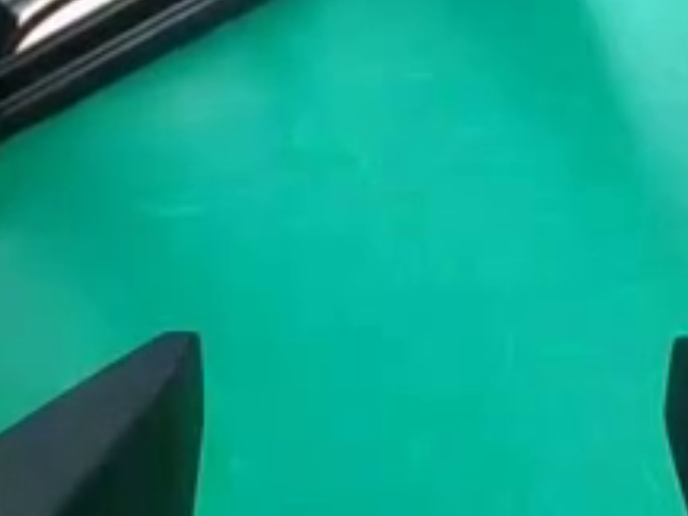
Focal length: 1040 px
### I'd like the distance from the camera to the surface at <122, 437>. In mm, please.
80 millimetres.

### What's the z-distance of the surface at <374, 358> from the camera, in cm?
Roughly 43.5 centimetres from the viewpoint.

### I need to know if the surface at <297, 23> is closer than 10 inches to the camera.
No

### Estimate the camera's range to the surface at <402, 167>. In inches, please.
Maybe 19.6 inches.

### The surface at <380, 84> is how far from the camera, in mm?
It's about 547 millimetres away.

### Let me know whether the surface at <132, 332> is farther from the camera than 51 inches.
No

